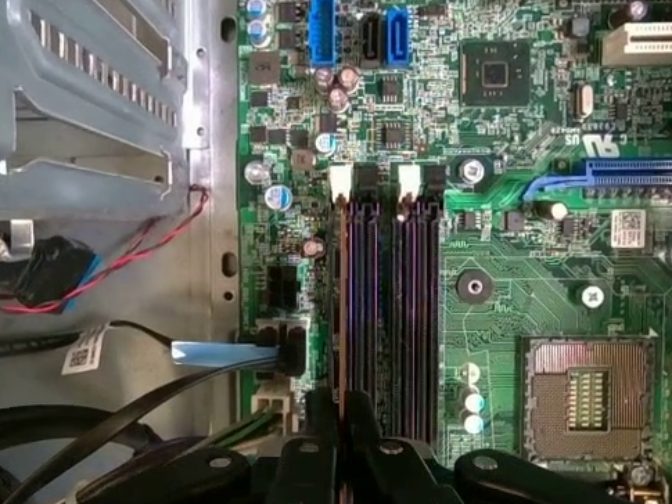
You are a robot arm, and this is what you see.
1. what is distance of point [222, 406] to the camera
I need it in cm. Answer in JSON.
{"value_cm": 19.9}
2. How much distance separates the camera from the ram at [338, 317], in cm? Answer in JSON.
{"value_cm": 18.1}
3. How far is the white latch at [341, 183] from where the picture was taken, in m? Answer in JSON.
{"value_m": 0.169}
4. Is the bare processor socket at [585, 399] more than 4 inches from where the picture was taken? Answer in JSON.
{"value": true}
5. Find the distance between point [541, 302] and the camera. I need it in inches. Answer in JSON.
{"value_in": 7.5}
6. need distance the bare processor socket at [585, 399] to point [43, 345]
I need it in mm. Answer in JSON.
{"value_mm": 193}
